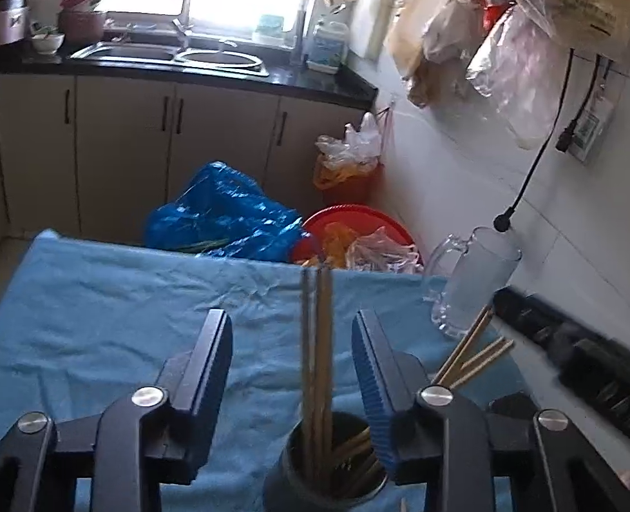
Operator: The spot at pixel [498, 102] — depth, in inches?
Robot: 24.4 inches
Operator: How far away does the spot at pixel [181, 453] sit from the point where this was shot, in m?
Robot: 0.068 meters
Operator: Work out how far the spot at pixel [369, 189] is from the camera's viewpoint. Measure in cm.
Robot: 134.5 centimeters
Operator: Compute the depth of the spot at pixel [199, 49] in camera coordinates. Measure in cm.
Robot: 146.9 centimeters
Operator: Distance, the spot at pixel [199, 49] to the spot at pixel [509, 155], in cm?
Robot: 133.6 centimeters
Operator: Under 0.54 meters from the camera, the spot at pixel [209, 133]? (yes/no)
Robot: No
